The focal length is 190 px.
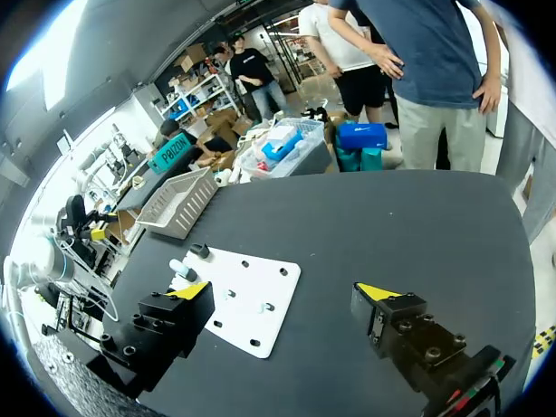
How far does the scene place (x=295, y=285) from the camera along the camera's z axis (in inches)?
10.78

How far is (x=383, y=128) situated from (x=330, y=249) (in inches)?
45.62

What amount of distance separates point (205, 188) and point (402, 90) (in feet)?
2.348

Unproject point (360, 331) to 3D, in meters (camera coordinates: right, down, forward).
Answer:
(0.105, 0.156, 0.189)

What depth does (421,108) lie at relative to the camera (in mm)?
404

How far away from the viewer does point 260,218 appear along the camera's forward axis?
0.422 metres

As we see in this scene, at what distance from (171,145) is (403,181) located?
1.578m

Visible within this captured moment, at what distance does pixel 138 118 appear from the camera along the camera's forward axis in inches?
139.71

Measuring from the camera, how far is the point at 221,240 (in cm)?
42.9

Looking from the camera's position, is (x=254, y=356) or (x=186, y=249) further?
(x=186, y=249)

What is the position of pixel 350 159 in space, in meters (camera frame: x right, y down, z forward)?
(0.512, -0.349, 1.251)

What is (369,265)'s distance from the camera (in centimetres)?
24.7

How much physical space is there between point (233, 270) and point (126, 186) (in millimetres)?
3165

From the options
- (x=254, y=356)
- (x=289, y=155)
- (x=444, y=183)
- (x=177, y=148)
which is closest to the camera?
(x=254, y=356)

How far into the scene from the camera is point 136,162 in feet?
4.042

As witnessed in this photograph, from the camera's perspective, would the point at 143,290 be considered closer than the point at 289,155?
Yes

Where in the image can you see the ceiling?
[153,42]

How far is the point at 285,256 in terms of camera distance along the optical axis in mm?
324
